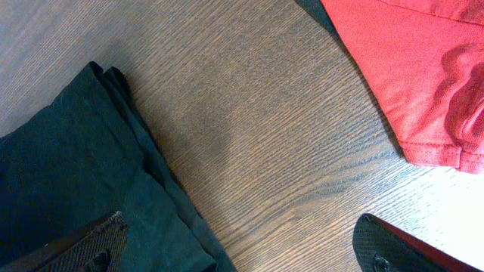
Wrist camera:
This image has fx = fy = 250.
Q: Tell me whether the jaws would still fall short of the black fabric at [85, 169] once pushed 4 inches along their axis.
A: Yes
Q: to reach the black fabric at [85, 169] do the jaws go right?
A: No
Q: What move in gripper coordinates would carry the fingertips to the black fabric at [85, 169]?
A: Left by 6.6 inches; down by 2.8 inches; forward by 5.9 inches
